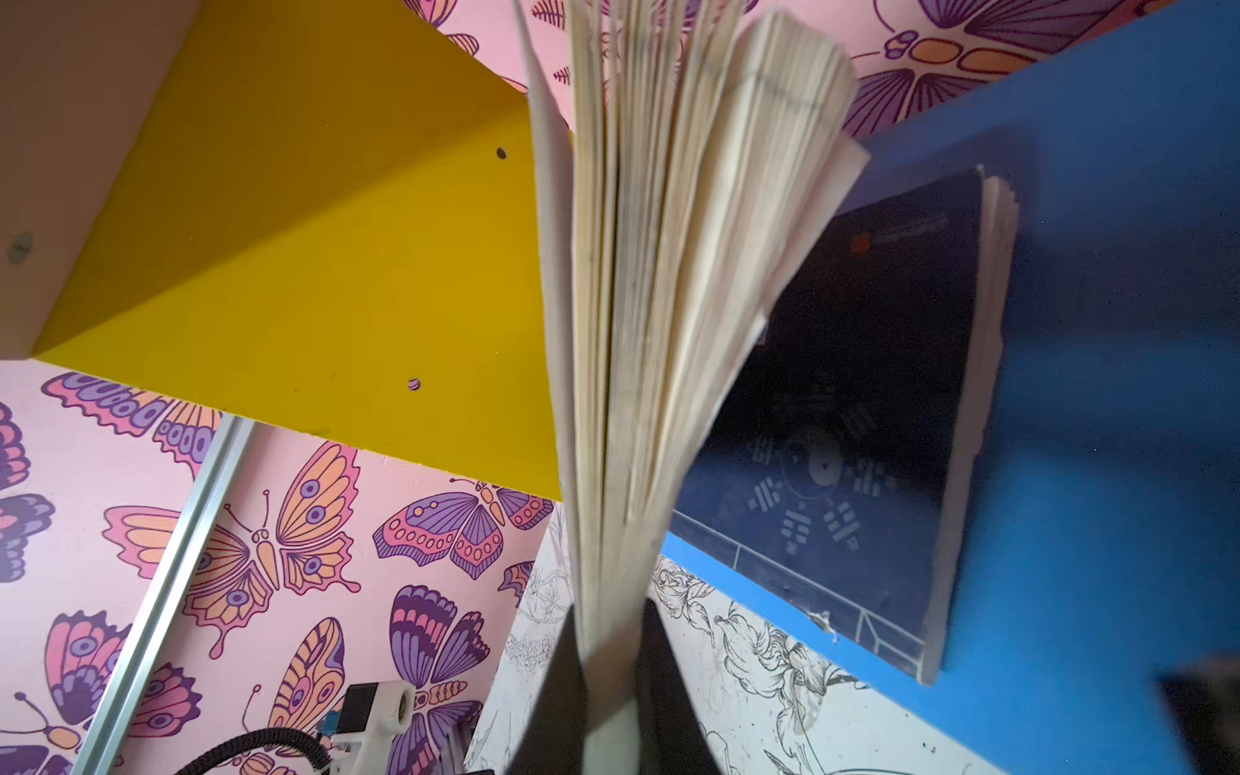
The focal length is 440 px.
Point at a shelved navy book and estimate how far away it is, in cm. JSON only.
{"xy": [824, 493], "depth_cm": 14.8}
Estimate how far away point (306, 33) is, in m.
0.20
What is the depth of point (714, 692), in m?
0.33
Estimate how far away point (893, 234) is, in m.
0.14
